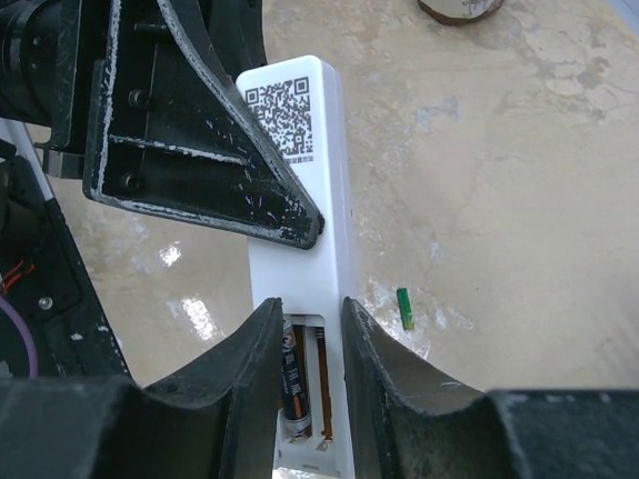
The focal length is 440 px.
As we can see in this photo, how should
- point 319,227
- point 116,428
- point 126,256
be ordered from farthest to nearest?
point 126,256, point 319,227, point 116,428

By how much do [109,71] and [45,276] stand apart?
40.9cm

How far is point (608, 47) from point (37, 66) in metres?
0.604

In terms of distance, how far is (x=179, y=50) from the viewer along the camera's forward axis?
0.154 m

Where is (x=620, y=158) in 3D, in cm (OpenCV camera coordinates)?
(33.8, -9.1, 49.0)

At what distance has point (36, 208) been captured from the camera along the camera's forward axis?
19.24 inches

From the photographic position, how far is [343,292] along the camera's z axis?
15.0 cm

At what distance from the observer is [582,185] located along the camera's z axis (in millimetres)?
484

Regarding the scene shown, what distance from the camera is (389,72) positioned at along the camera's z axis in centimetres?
53.2

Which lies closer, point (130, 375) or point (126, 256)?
point (130, 375)

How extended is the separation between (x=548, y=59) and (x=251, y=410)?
0.589 metres

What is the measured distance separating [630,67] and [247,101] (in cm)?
55.9

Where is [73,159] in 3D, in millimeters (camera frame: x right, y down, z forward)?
(-87, -28, 154)

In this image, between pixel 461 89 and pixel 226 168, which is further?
pixel 461 89

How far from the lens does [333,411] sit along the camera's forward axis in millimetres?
152

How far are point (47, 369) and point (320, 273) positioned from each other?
428mm

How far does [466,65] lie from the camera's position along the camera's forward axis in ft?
1.742

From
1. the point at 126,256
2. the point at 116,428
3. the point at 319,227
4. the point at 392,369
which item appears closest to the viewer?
the point at 116,428

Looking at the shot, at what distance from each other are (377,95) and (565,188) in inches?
9.32

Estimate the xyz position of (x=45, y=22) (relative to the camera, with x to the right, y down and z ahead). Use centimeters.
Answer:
(-10.8, -8.5, 17.3)

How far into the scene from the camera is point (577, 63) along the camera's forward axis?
0.525 metres

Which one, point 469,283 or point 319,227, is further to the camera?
point 469,283

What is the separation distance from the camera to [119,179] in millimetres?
158
